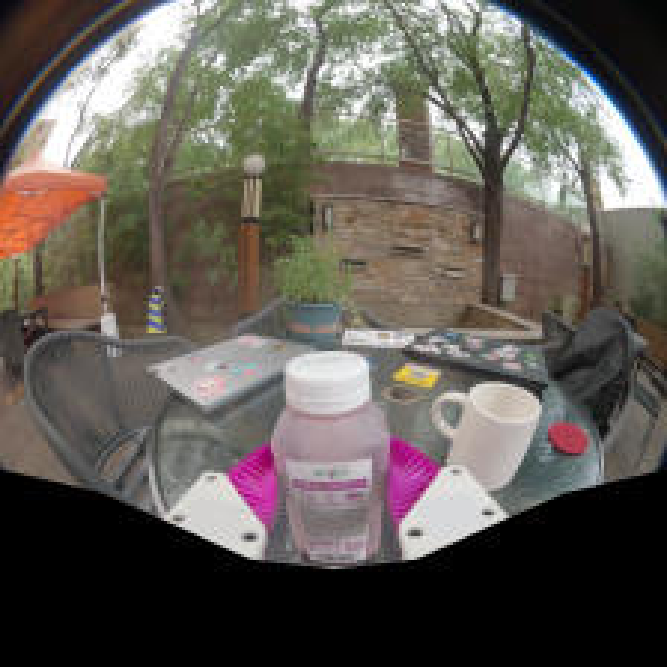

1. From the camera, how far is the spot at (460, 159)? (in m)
The spot at (460, 159) sits about 2.96m away.
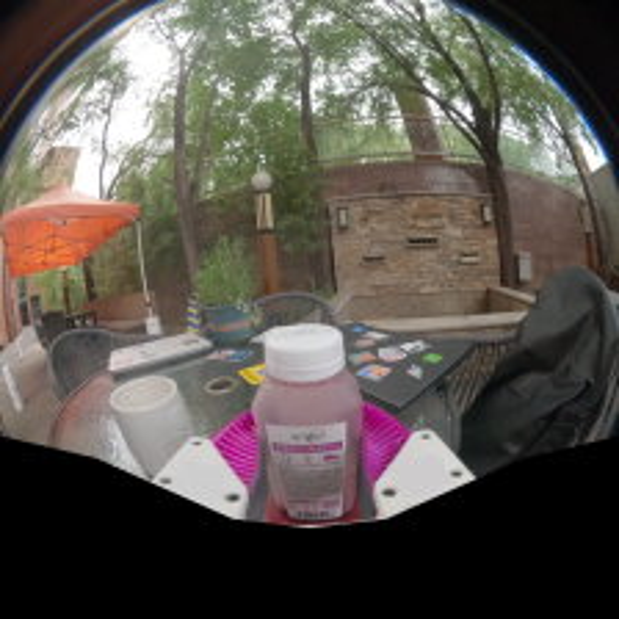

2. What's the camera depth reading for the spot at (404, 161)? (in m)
The spot at (404, 161) sits about 2.81m away.
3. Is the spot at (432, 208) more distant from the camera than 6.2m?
no
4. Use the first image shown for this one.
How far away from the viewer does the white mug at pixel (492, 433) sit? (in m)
Roughly 0.20m from the viewpoint.
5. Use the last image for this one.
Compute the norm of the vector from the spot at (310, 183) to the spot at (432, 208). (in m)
Roughly 1.69m in a straight line.
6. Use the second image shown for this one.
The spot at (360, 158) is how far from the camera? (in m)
Around 2.98m.
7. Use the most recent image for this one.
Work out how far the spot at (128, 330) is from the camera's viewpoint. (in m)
It's 3.47m away.
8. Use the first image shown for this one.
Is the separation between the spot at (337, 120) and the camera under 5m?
yes
